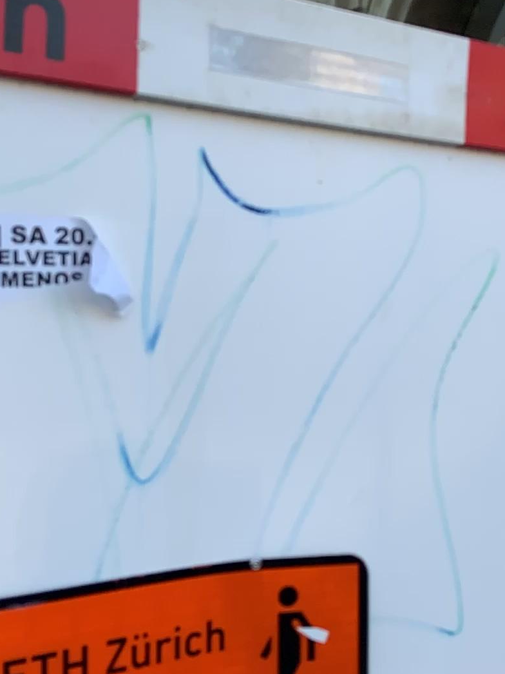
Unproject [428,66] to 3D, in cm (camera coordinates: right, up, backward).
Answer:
(25, 38, -140)

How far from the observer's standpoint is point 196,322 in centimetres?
127

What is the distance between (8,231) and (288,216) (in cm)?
36

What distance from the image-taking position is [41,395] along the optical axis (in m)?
1.17

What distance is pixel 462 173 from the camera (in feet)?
4.78

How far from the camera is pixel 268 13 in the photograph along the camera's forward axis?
130 centimetres

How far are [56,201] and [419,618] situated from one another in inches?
30.2

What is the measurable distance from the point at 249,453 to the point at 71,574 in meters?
0.26

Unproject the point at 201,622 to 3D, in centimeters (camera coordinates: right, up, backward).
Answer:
(-6, -35, -125)

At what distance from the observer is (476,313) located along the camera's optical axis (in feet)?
4.86

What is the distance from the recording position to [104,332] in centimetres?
121

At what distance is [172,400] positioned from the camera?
4.10 ft

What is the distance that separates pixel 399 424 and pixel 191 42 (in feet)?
1.92

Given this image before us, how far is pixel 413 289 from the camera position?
4.65 feet

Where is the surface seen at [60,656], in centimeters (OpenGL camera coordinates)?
(-21, -36, -117)

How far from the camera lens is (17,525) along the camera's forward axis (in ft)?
3.81
